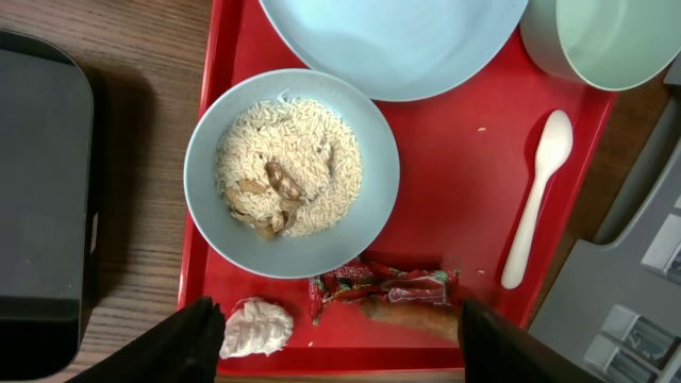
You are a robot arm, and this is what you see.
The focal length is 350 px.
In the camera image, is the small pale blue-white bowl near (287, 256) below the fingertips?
No.
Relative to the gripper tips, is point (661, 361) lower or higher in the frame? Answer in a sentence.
Point (661, 361) is lower in the frame.
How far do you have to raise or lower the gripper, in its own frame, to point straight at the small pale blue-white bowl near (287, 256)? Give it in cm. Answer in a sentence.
It's 6.1 centimetres down in the gripper's frame.
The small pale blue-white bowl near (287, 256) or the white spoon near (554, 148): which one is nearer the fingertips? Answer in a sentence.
Closer one's the small pale blue-white bowl.
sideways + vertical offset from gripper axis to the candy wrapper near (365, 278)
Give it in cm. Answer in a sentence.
Move the gripper 1.9 centimetres right and 10.4 centimetres down.
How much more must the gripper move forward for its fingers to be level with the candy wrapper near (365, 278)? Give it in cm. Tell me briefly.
Around 14.0 centimetres to go.
